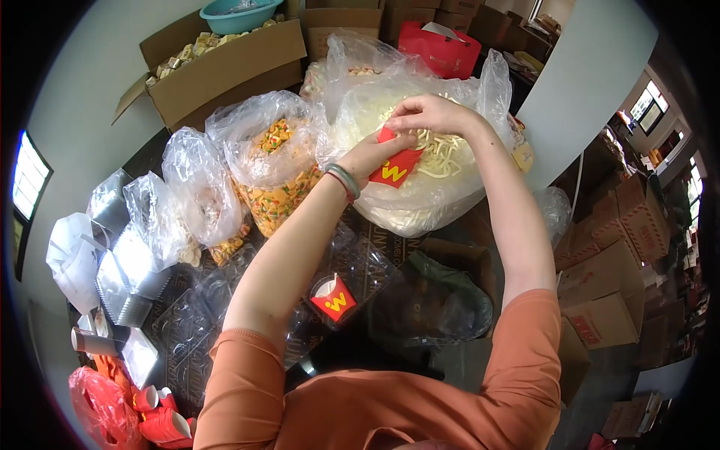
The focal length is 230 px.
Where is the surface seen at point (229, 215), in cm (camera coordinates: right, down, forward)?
(-29.2, -3.1, 43.0)

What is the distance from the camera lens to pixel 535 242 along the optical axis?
0.228 metres

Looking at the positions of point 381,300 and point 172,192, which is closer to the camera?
point 172,192

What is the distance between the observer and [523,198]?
0.230m

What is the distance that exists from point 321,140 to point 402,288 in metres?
0.726

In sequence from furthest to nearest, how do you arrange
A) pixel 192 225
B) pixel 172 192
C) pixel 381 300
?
1. pixel 381 300
2. pixel 192 225
3. pixel 172 192

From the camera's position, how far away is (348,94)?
0.406 meters

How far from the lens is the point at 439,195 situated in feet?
1.199

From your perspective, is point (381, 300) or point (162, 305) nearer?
point (162, 305)

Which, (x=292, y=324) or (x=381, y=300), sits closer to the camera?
(x=292, y=324)

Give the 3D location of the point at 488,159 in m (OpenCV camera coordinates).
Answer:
(0.157, -0.090, 0.255)

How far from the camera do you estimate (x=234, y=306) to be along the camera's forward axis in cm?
22.7

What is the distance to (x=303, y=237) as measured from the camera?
0.904 feet

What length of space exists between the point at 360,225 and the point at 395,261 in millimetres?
124

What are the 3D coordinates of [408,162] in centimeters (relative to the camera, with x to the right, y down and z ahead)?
(6.7, -10.7, 35.0)

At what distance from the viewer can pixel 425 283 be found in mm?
796

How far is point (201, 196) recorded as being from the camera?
0.447 metres

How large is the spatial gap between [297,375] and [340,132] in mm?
656

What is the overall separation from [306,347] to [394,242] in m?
0.327

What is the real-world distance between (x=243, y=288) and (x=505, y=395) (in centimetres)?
32.2

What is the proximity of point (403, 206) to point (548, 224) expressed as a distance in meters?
1.198

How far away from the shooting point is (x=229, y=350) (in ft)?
0.590

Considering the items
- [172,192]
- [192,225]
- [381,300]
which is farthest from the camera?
[381,300]
